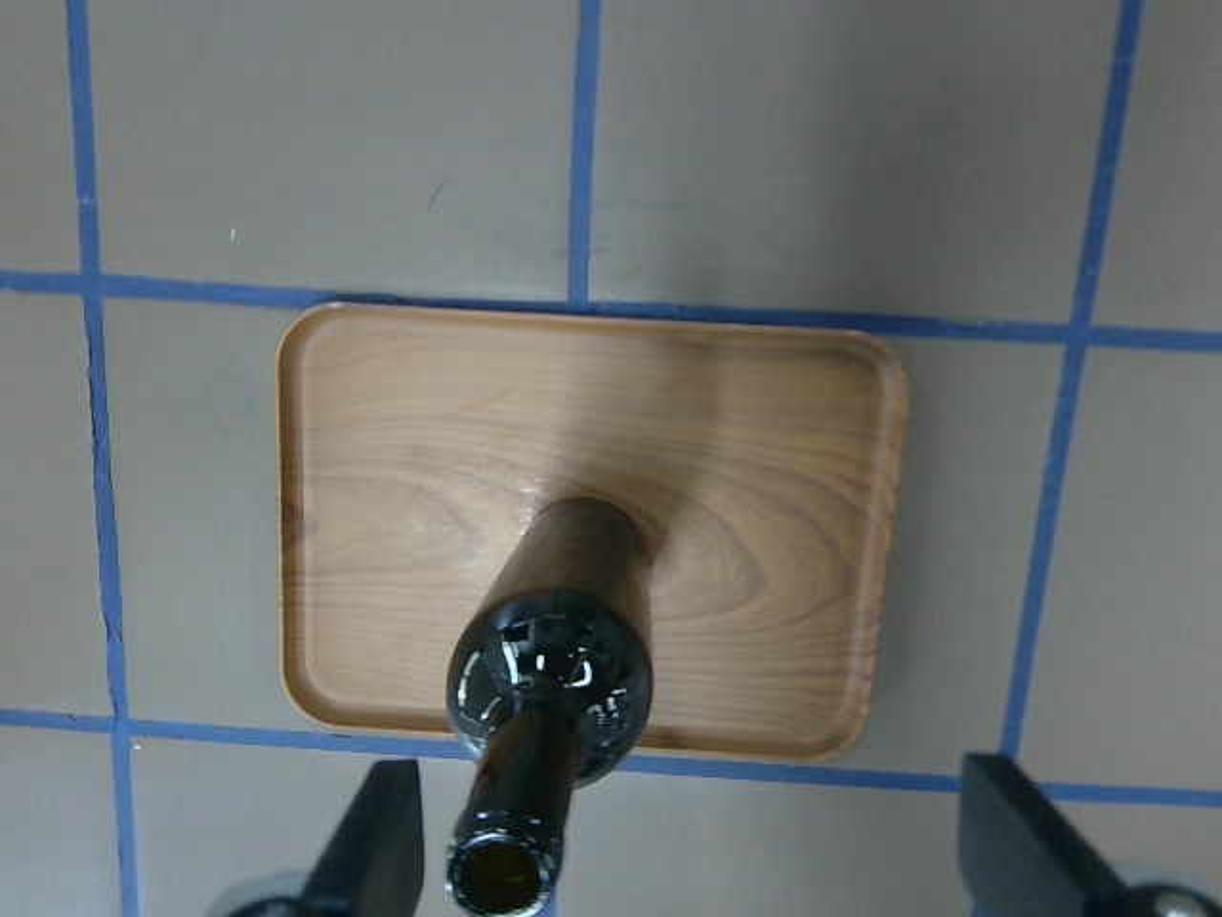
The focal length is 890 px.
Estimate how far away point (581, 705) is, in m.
0.283
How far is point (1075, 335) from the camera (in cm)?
43.0
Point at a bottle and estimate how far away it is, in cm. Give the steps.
Position in the image: (548, 682)
Opposite edges: (447, 706), (648, 706)
Apparent size = 648 - 447 = 201 px
Real size ≈ 6.7 cm
Distance = focal length · real size / apparent size = 890 · 6.7 / 201 = 29.7 cm
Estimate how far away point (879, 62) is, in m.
0.406
